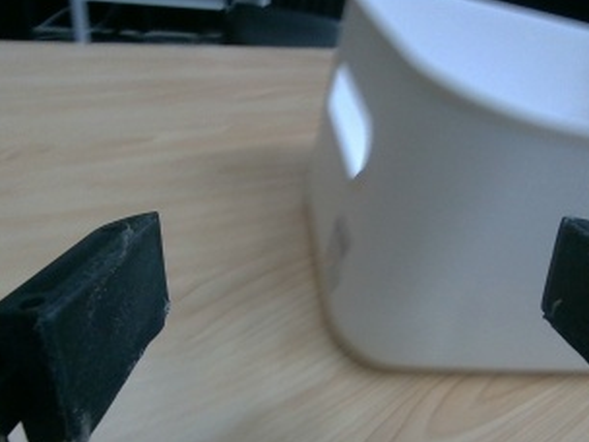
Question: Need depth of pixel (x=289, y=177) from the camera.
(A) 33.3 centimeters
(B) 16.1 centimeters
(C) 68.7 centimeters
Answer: A

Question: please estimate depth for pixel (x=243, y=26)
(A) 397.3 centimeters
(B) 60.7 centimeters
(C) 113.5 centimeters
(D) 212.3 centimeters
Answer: C

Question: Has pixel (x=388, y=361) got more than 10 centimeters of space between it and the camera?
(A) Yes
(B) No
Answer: A

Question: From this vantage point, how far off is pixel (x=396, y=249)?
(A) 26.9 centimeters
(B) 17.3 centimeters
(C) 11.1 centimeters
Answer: B

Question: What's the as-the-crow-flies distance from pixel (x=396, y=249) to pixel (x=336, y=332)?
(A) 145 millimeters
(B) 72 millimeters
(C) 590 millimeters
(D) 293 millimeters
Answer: B

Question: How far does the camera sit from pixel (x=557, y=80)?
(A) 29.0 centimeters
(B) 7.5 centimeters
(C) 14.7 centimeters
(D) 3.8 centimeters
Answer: A

